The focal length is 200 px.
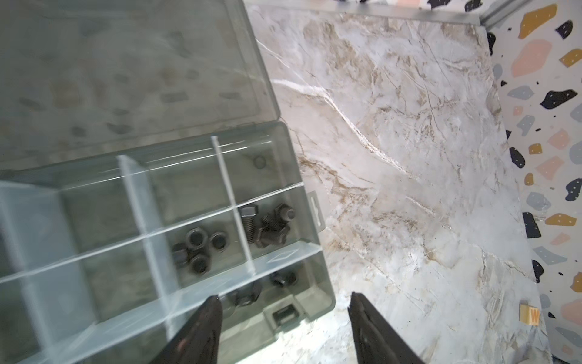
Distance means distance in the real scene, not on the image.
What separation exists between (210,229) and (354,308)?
18.4cm

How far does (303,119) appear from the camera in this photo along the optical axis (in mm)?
279

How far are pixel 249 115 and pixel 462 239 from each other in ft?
1.321

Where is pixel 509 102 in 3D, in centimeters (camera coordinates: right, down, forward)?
(49.7, -18.7, 45.7)

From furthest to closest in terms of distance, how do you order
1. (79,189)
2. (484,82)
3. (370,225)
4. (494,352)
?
(484,82)
(494,352)
(370,225)
(79,189)

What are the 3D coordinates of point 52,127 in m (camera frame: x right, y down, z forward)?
(-0.225, -0.057, 0.195)

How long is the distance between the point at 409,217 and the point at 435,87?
226 mm

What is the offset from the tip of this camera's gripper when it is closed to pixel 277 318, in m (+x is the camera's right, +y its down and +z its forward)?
(-0.010, 0.077, 0.126)

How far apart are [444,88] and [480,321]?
39.0 centimetres

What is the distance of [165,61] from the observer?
9.05 inches

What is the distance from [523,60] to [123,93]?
71.7 cm

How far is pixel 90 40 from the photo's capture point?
209 mm

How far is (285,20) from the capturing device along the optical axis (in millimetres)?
281

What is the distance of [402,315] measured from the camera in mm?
305

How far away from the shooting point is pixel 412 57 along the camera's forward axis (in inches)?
13.74

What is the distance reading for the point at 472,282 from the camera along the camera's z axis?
35.5cm

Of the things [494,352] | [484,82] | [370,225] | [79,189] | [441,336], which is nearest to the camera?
[79,189]

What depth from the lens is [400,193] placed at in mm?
320

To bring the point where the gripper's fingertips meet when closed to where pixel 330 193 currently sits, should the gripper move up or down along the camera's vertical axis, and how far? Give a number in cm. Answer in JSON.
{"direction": "up", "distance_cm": 4.8}

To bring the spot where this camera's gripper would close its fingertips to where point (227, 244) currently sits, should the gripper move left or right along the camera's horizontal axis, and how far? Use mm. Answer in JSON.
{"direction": "left", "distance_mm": 65}

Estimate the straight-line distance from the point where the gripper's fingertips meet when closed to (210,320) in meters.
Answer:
0.033

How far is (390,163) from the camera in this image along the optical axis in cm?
31.8

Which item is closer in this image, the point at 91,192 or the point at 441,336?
the point at 91,192

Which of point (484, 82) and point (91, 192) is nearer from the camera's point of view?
point (91, 192)

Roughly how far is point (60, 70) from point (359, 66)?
359 millimetres

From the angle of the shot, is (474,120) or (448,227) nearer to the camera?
(448,227)

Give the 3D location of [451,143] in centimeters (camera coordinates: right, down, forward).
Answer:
(29.2, -8.1, 36.4)
